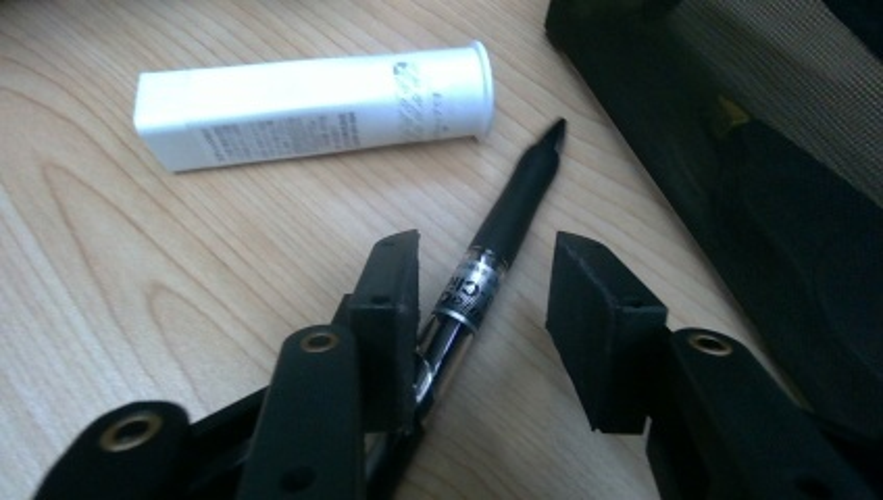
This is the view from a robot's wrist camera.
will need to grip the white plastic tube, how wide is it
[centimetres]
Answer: approximately 2.3 centimetres
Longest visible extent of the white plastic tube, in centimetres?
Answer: approximately 8.8 centimetres
